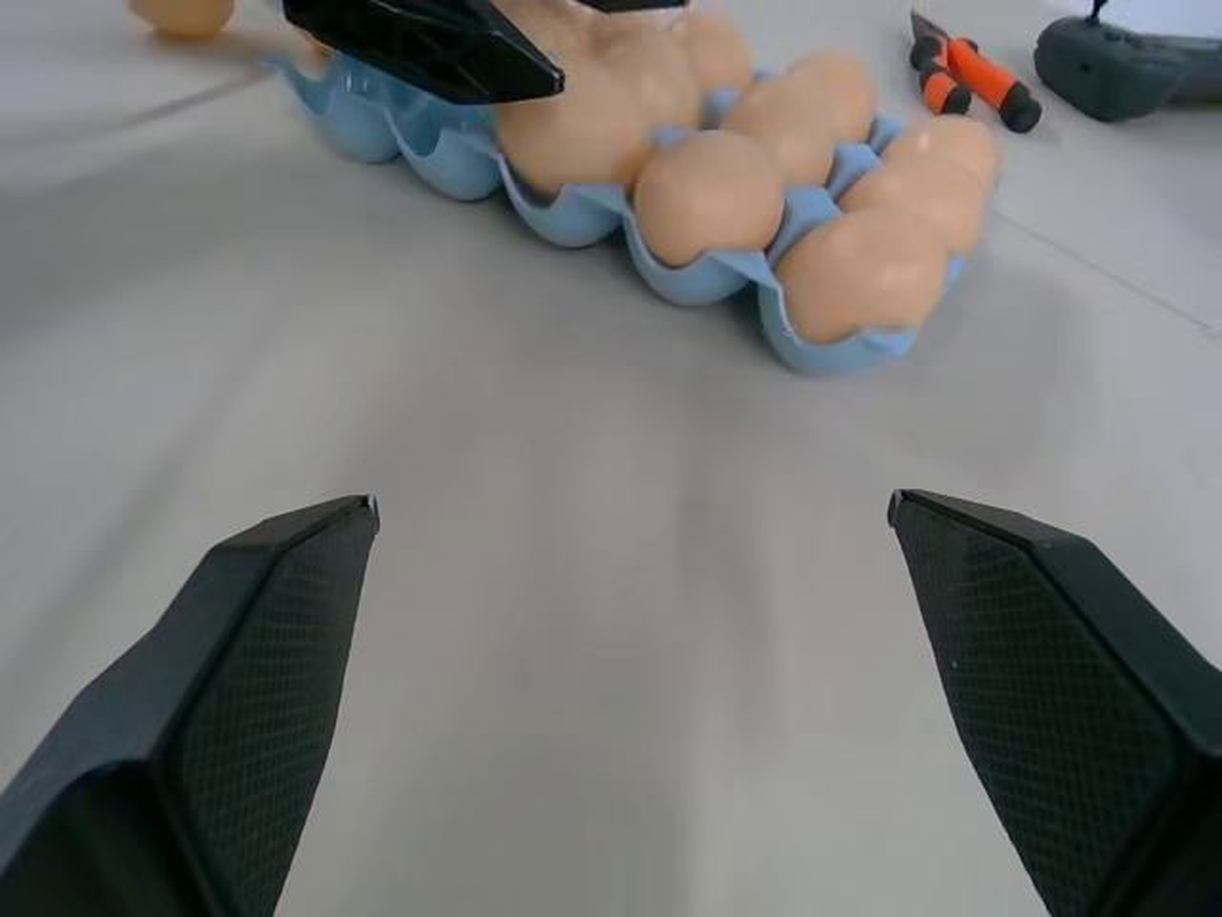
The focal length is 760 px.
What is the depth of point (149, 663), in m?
0.06
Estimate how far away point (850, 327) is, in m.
0.21
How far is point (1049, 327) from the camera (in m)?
0.27
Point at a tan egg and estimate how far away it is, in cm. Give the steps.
Position in the image: (711, 191)
Edges: (636, 210), (782, 179)
Apparent span = sqrt((782 - 636)^2 + (210 - 179)^2) = 149 px
Actual span ≈ 4.4 cm
Distance = focal length * actual span / apparent span = 760 * 4.4 / 149 = 22.4 cm
